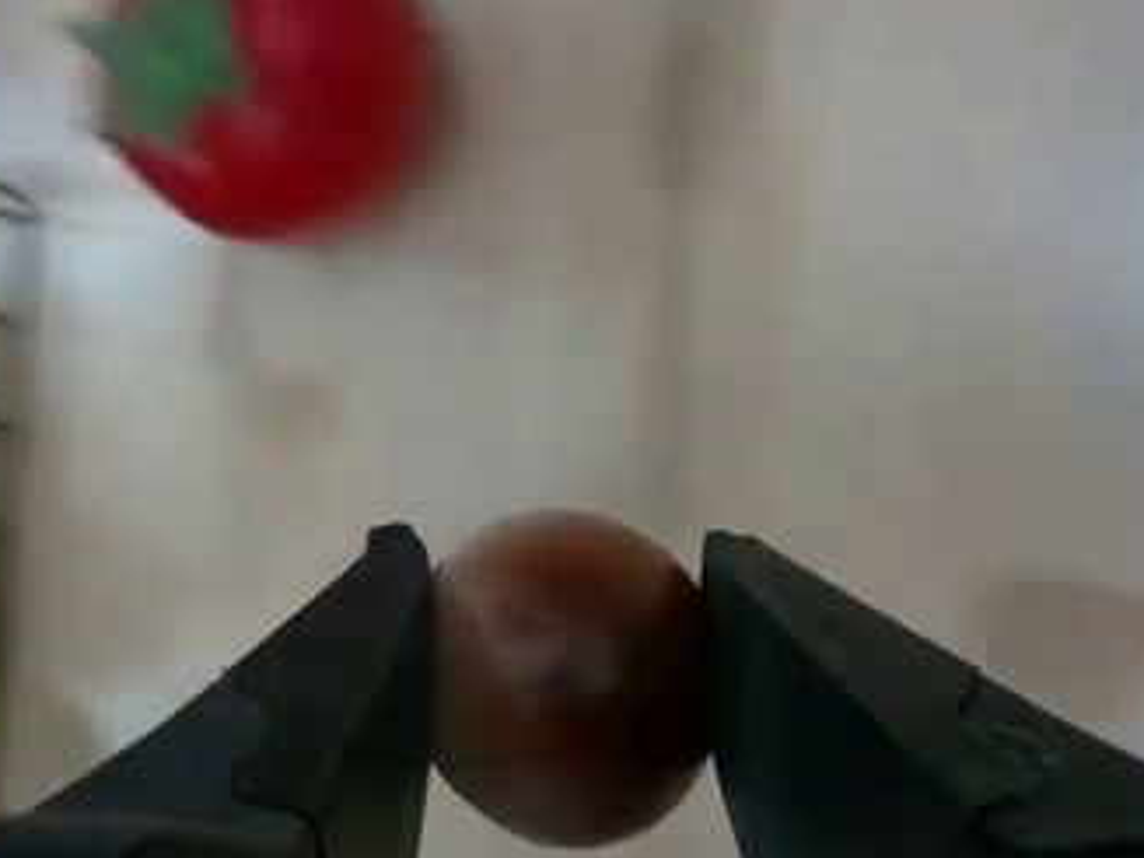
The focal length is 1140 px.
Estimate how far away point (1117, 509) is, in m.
0.191
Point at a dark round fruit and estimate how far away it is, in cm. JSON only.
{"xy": [565, 667], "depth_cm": 9.4}
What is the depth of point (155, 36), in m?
0.206
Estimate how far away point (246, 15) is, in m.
0.199
